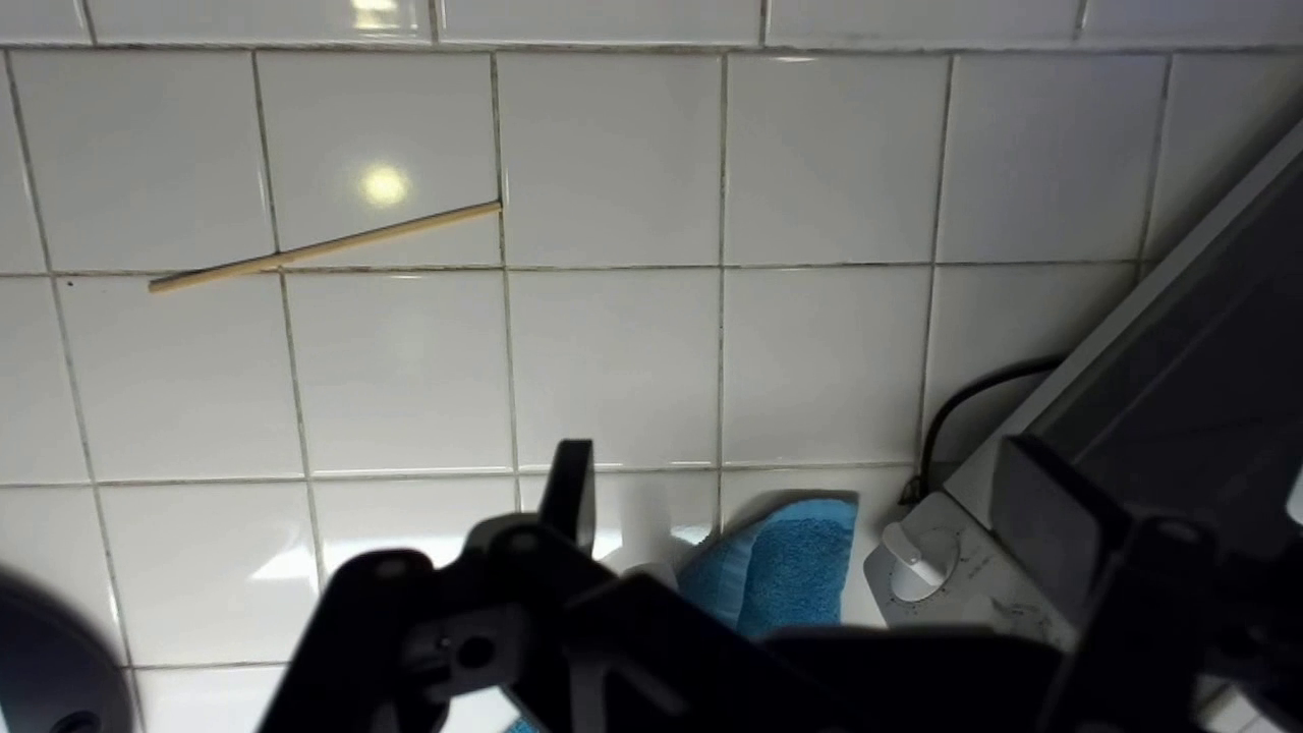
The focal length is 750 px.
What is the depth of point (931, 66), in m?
0.369
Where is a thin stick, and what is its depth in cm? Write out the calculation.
Pixel: (325, 248)
Edge pixels: (148, 288), (501, 207)
Apparent span = √((501 − 148)² + (288 − 207)²) = 362 px
True span ≈ 18.2 cm
Distance from the camera = focal length × true span ÷ apparent span = 750 × 18.2 ÷ 362 = 37.7 cm
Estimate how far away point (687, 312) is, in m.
0.393
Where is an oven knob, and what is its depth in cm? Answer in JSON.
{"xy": [918, 563], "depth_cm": 34.4}
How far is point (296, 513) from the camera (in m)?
0.408
